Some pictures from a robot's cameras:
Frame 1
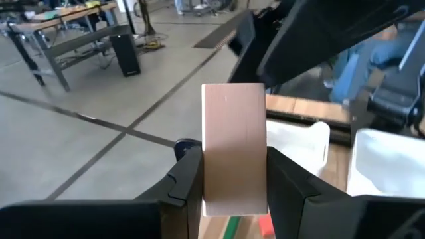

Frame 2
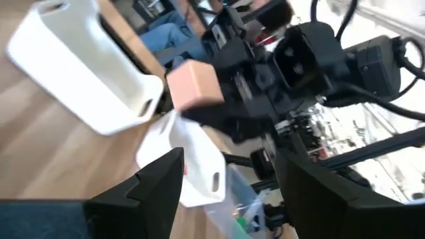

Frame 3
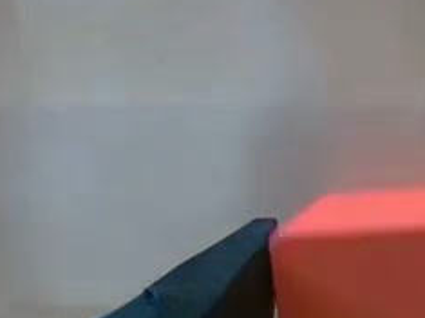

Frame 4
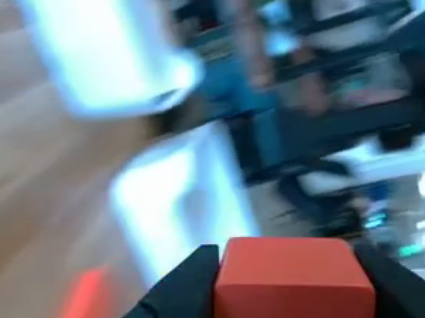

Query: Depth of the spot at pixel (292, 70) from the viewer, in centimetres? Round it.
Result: 170 cm.
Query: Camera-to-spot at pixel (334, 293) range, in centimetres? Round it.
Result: 8 cm.
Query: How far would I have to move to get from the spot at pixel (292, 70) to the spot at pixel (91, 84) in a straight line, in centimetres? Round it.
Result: 137 cm.
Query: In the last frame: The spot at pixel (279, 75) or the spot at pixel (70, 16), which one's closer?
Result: The spot at pixel (70, 16).
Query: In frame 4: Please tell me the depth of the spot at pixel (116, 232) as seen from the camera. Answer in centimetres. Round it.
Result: 44 cm.
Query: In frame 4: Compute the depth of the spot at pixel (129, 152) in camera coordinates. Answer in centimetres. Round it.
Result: 51 cm.
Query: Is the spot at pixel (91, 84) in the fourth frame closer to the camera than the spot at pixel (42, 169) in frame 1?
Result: Yes.
